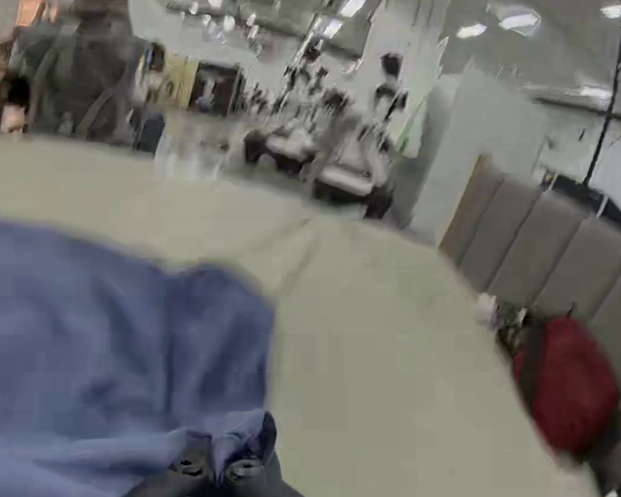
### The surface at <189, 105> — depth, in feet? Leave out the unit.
20.2

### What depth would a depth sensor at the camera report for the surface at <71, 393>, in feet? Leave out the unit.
0.7

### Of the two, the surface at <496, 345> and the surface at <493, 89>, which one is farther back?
surface at <493, 89>

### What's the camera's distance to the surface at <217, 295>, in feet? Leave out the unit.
1.2

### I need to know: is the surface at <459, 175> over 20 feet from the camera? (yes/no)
no

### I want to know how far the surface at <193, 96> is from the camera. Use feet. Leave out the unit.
20.0

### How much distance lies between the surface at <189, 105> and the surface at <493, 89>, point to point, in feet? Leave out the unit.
18.0

